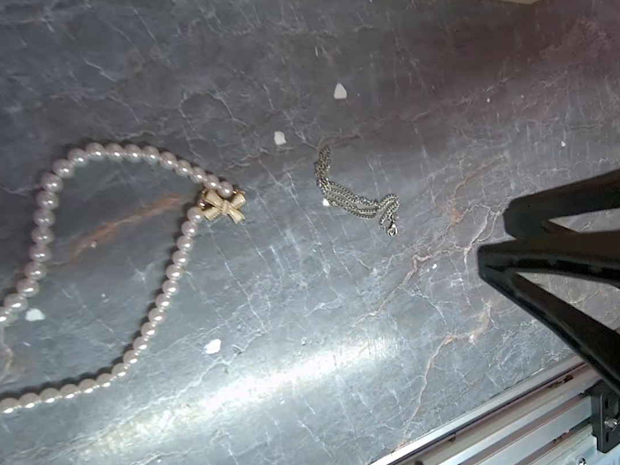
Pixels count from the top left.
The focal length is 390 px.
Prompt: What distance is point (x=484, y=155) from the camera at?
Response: The range from the camera to point (x=484, y=155) is 0.292 metres.

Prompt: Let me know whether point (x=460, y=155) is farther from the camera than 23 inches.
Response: No

